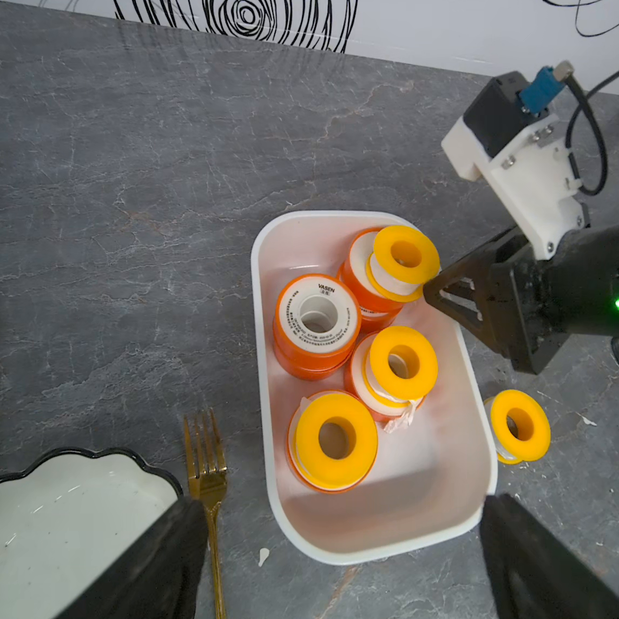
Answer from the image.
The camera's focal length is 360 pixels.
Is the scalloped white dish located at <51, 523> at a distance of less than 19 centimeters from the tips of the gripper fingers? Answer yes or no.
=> No
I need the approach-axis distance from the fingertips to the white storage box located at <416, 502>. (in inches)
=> 5.2
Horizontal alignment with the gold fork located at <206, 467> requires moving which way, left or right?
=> left
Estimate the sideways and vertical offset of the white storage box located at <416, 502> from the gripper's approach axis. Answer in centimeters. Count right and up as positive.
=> 6.0, -17.8
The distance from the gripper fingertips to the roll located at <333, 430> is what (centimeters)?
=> 19.1
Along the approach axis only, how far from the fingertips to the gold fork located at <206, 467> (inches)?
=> 5.1
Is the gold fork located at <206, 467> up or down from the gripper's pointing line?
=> down
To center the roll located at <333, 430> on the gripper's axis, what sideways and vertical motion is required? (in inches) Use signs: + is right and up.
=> -0.3, -4.8
